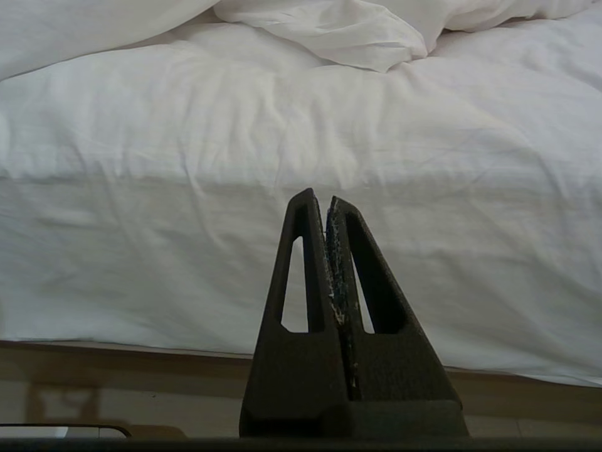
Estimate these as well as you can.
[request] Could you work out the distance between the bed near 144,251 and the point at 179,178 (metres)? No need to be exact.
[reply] 0.09 metres.
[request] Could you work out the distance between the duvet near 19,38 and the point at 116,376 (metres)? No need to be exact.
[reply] 0.58 metres.
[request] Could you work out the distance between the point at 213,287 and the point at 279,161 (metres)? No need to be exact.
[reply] 0.14 metres.
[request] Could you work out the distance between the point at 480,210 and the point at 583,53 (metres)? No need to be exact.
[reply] 0.23 metres.
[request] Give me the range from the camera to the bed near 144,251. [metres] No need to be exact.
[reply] 0.37 metres.
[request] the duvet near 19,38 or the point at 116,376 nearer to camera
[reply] The duvet near 19,38.
